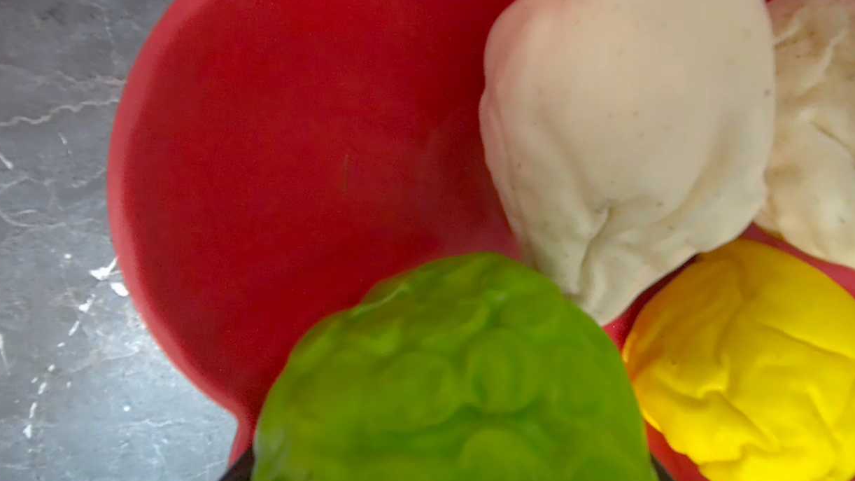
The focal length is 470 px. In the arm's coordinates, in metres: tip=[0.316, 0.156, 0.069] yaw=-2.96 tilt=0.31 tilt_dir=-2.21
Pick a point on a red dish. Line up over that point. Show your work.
Red dish: pixel (218, 136)
Going straight down, the gripper lands at: (405, 309)
Error right in the picture ≈ -0.039 m
Error up in the picture ≈ 0.060 m
Picture right, in the arm's axes = (cos(yaw), sin(yaw)) = (cos(-2.96), sin(-2.96)) = (-0.984, -0.181)
Picture up, in the arm's axes = (-sin(yaw), cos(yaw)) = (0.181, -0.984)
Move = error right × picture right + error up × picture up = -0.039 × (-0.984, -0.181) + 0.060 × (0.181, -0.984) = (0.049, -0.052) m
Goal = tip + move = (0.316, 0.156) + (0.049, -0.052) = (0.365, 0.104) m
Distance to move = √(0.049² + (-0.052)²) = 0.071 m
Lined up already (within 0.02 m)? 0.071 ≥ 0.02, so no
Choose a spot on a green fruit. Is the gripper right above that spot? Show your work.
Green fruit: pixel (453, 429)
Going straight down, the gripper lands at: (405, 309)
Error right in the picture ≈ -0.004 m
Error up in the picture ≈ 0.023 m (measured in the arm's xy plane; from this camera angle, the point appears below the landing spot)
Picture right, in the arm's axes = (cos(yaw), sin(yaw)) = (cos(-2.96), sin(-2.96)) = (-0.984, -0.181)
Picture up, in the arm's axes = (-sin(yaw), cos(yaw)) = (0.181, -0.984)
Move = error right × picture right + error up × picture up = -0.004 × (-0.984, -0.181) + 0.023 × (0.181, -0.984) = (0.008, -0.022) m
Goal = tip + move = (0.316, 0.156) + (0.008, -0.022) = (0.324, 0.134) m
Distance to move = √(0.008² + (-0.022)²) = 0.023 m
Lined up (within 0.02 m)? 0.023 ≥ 0.02, so no
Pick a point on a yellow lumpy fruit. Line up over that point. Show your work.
Yellow lumpy fruit: pixel (762, 378)
Going straight down, the gripper lands at: (405, 309)
Error right in the picture ≈ 0.084 m
Error up in the picture ≈ -0.001 m
Picture right, in the arm's axes = (cos(yaw), sin(yaw)) = (cos(-2.96), sin(-2.96)) = (-0.984, -0.181)
Picture up, in the arm's axes = (-sin(yaw), cos(yaw)) = (0.181, -0.984)
Move = error right × picture right + error up × picture up = 0.084 × (-0.984, -0.181) + (-0.001) × (0.181, -0.984) = (-0.083, -0.014) m
Goal = tip + move = (0.316, 0.156) + (-0.083, -0.014) = (0.233, 0.142) m
Distance to move = √((-0.083)² + (-0.014)²) = 0.084 m
Lined up already (within 0.02 m)? 0.084 ≥ 0.02, so no
